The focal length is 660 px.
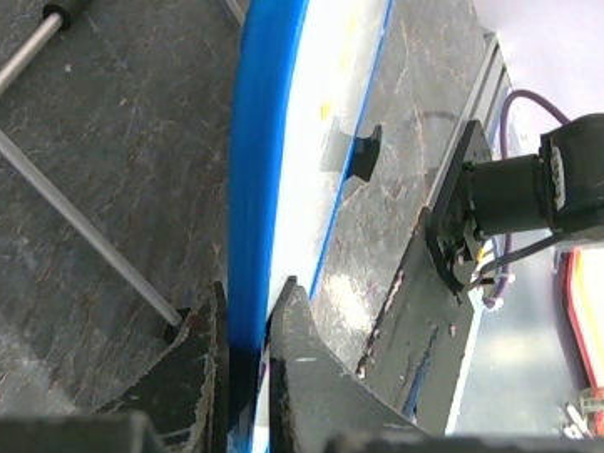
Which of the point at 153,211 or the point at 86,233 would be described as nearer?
the point at 86,233

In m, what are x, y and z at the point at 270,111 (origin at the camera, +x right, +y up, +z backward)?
(-0.004, 0.015, -0.085)

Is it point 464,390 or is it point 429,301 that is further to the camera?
point 464,390

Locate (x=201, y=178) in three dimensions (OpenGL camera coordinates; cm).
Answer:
(-4.3, 2.1, -27.7)

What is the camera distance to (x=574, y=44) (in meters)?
0.766

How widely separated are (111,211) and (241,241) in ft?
0.491

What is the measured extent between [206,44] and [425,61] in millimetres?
311

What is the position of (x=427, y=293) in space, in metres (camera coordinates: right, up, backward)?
(0.089, -0.048, -0.479)

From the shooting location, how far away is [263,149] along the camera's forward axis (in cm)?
8.7

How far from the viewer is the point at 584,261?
958 millimetres

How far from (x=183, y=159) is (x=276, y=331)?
0.173 m

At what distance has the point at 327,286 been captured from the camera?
358 mm

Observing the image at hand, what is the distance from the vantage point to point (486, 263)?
598 mm

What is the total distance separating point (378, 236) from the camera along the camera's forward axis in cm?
42.5

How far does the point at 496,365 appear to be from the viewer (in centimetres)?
60.1

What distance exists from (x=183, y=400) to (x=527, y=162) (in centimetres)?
49.3

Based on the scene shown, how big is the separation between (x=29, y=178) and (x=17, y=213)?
12 mm

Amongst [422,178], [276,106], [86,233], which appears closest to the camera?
[276,106]

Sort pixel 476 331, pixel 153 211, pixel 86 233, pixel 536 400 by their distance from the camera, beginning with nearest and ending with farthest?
pixel 86 233
pixel 153 211
pixel 476 331
pixel 536 400

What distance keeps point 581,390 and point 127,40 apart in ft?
2.839

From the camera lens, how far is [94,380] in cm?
21.4

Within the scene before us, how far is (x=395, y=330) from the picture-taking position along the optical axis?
426 millimetres

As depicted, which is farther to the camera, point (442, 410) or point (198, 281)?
point (442, 410)
